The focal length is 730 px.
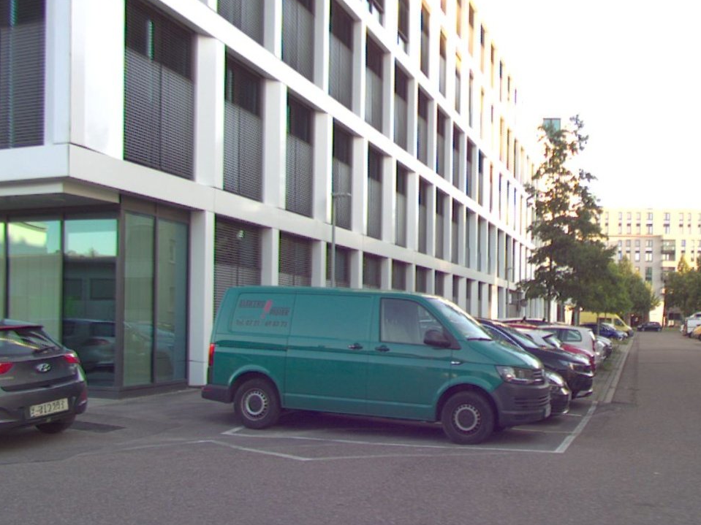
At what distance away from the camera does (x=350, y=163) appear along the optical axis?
22524mm

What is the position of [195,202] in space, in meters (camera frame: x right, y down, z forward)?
(-2.89, -1.09, 14.44)

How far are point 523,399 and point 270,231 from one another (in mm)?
9623

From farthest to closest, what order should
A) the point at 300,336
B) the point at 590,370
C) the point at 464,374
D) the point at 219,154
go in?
the point at 219,154, the point at 590,370, the point at 300,336, the point at 464,374

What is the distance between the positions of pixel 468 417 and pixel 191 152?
857cm

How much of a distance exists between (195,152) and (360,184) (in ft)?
27.3

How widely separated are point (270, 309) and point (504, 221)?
36.9m

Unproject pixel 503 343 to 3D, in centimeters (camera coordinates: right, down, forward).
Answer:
(201, 103, 932)

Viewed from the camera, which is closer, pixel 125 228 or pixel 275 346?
pixel 275 346

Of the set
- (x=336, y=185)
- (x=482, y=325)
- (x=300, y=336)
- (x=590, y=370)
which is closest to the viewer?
(x=300, y=336)

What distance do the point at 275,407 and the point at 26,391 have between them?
299cm

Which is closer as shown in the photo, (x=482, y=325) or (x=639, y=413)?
(x=482, y=325)

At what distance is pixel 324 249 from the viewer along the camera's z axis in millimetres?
20011

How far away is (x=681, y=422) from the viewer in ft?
37.1

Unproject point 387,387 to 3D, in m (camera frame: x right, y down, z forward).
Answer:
(0.48, 1.56, 9.30)

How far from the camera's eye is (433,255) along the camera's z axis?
98.0 feet

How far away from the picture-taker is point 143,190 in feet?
42.9

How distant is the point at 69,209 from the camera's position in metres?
13.6

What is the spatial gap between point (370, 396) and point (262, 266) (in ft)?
27.3

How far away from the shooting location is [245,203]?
53.1 feet

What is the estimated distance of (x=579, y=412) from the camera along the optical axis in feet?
42.9

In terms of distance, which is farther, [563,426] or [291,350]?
[563,426]

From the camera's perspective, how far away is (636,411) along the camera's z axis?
13.3 m
